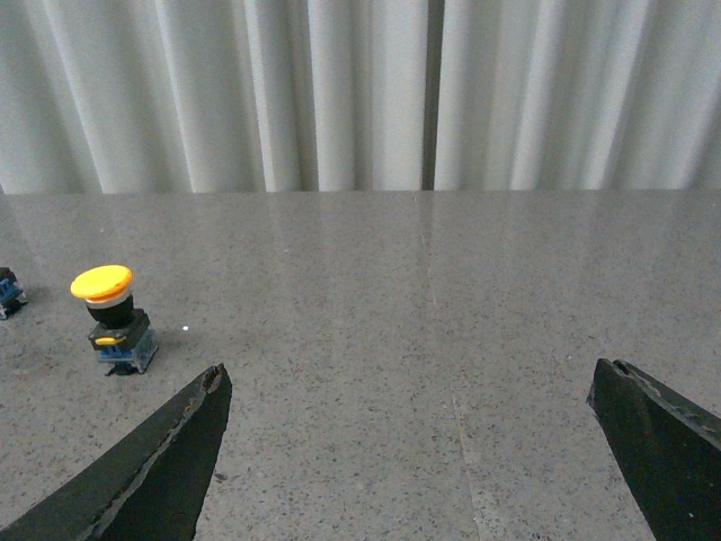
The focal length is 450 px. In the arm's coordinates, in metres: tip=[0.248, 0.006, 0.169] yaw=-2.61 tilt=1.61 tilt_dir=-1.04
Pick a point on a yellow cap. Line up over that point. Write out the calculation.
Yellow cap: at (98, 284)
Going straight down, the gripper lands: below the picture
Error right in the picture ≈ -0.191 m
Error up in the picture ≈ 0.191 m
Picture right, in the arm's axes = (cos(yaw), sin(yaw)) = (cos(-2.61), sin(-2.61)) = (-0.862, -0.507)
Picture up, in the arm's axes = (-sin(yaw), cos(yaw)) = (0.507, -0.862)
Move = error right × picture right + error up × picture up = -0.191 × (-0.862, -0.507) + 0.191 × (0.507, -0.862) = (0.261, -0.068) m
New position = tip + move = (0.248, 0.006) + (0.261, -0.068) = (0.509, -0.062) m
Distance to move = √(0.261² + (-0.068)²) = 0.270 m
Lined up to begin with (within 0.02 m)? 0.270 ≥ 0.02, so no
